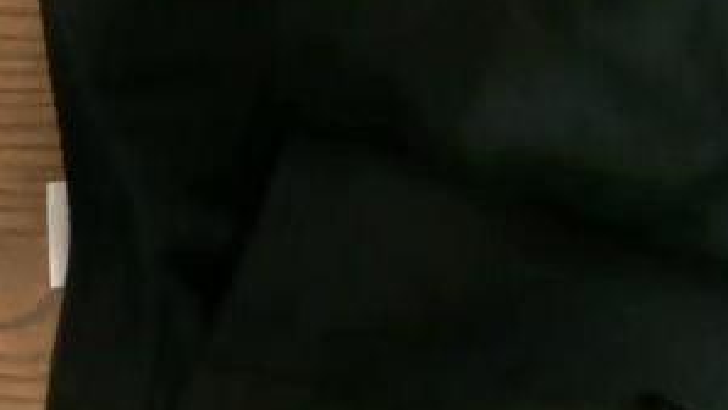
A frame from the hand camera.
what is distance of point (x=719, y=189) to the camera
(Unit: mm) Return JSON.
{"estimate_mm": 175}
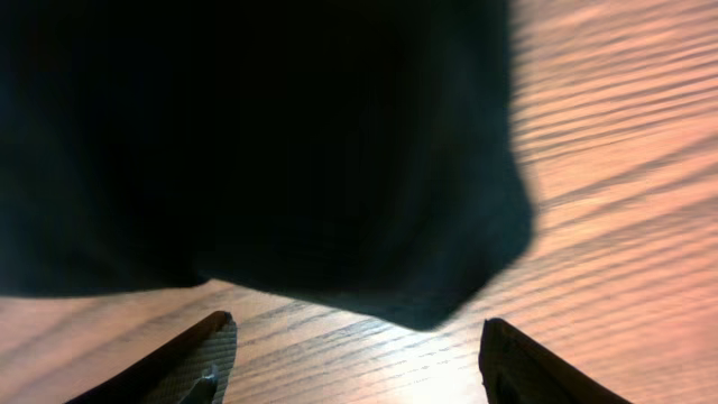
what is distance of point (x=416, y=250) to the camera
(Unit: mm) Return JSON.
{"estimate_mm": 115}
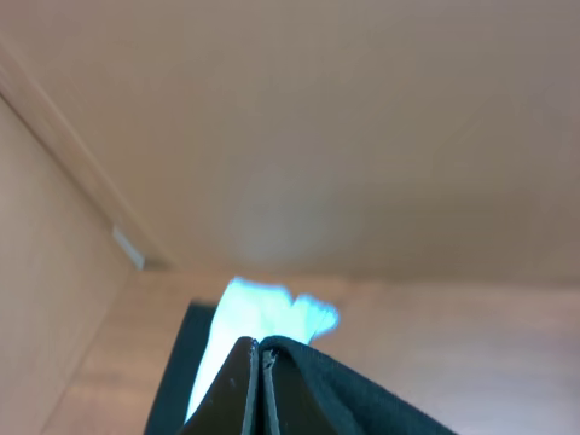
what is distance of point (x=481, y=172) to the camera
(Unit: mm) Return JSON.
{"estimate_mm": 543}
